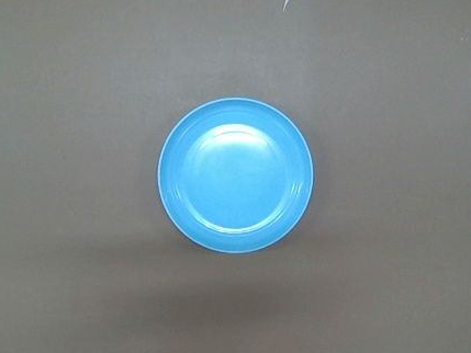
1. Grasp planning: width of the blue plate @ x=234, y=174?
about 19.9 centimeters
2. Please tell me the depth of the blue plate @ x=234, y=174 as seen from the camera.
about 55.9 centimeters
